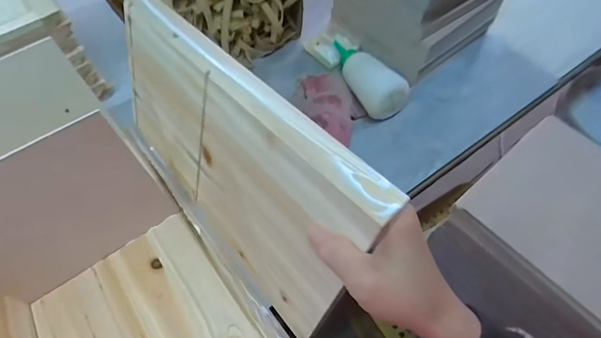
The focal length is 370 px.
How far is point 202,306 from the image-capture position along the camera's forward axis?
0.403 meters

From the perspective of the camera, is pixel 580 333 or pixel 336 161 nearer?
pixel 336 161

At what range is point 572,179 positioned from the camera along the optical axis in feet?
1.345

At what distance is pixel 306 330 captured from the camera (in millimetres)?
358

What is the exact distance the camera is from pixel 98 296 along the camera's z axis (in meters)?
0.415

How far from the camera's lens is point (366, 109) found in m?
0.520

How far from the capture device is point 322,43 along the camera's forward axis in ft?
2.054

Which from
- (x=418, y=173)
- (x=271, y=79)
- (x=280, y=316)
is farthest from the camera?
(x=271, y=79)

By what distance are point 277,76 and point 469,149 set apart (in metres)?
0.309

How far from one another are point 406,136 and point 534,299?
0.811ft

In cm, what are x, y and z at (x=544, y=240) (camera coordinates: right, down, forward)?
(34.5, 10.1, 52.8)

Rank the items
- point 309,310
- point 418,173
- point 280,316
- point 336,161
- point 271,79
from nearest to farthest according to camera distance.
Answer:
point 336,161
point 309,310
point 280,316
point 418,173
point 271,79

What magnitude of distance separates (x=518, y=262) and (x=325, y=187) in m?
0.243

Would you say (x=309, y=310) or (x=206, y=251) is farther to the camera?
(x=206, y=251)

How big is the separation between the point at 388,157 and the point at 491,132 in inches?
6.47

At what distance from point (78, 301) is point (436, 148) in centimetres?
47.9

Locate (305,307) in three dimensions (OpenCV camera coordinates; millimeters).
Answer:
(5, 129, 345)

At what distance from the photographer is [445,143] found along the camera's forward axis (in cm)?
52.4

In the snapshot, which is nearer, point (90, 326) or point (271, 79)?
point (90, 326)

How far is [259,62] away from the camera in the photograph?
62.5 centimetres

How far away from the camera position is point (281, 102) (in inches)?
11.52

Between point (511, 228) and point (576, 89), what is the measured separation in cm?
65.1

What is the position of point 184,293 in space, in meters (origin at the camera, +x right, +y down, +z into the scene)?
(-0.128, 0.137, 0.411)
